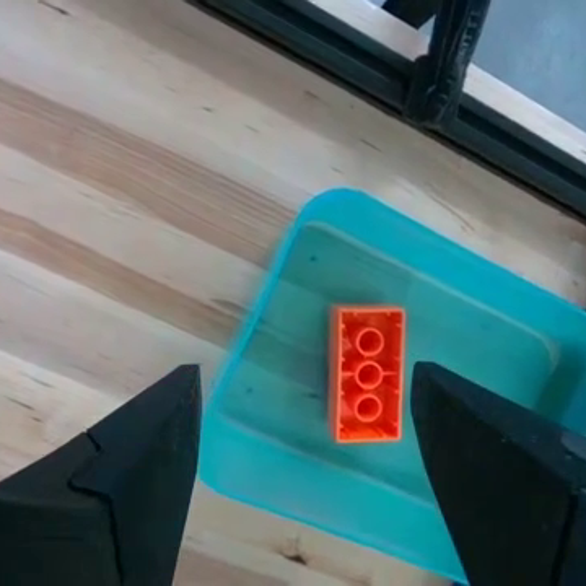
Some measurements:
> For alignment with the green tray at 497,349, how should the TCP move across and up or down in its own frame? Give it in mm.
117 millimetres to the right / 73 millimetres down
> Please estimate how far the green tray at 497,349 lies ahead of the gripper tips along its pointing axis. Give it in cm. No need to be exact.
16 centimetres
